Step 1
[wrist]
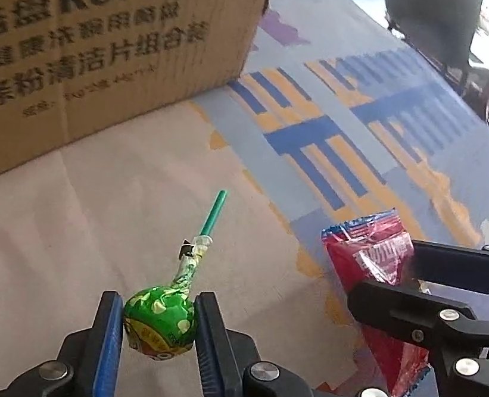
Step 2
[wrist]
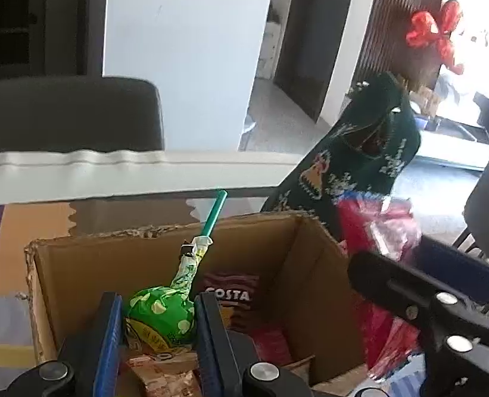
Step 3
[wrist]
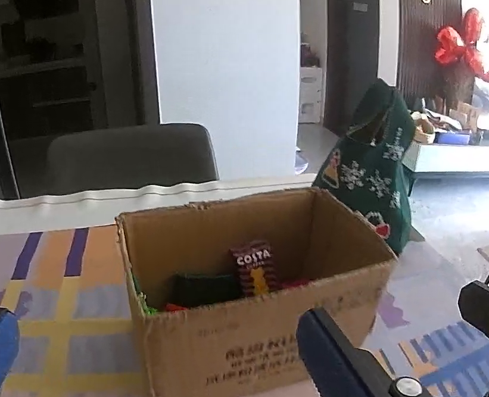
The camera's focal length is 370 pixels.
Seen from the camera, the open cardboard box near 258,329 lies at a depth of 27.4 centimeters.
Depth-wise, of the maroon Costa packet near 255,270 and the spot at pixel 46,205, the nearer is the maroon Costa packet near 255,270.
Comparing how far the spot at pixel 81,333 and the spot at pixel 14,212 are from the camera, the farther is the spot at pixel 14,212.
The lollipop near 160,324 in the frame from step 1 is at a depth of 10.7 centimeters.
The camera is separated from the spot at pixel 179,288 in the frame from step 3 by 40.1 centimeters.
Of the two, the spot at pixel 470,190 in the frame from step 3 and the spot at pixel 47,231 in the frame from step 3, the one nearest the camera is the spot at pixel 47,231 in the frame from step 3.
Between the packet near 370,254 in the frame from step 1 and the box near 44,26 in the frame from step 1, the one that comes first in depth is the box.
